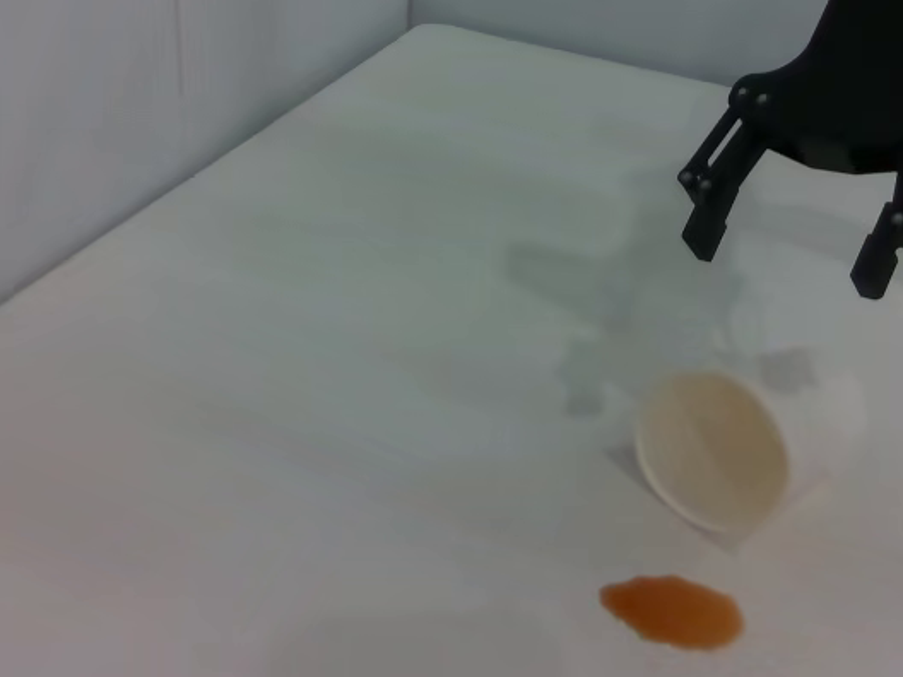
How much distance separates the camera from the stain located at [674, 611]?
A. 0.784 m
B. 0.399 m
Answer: B
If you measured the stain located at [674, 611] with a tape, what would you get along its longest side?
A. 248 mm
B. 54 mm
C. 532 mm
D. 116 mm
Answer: B
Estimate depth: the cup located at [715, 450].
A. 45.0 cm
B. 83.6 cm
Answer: A
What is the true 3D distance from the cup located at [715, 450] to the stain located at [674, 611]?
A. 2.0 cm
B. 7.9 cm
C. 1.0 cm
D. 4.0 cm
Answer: B
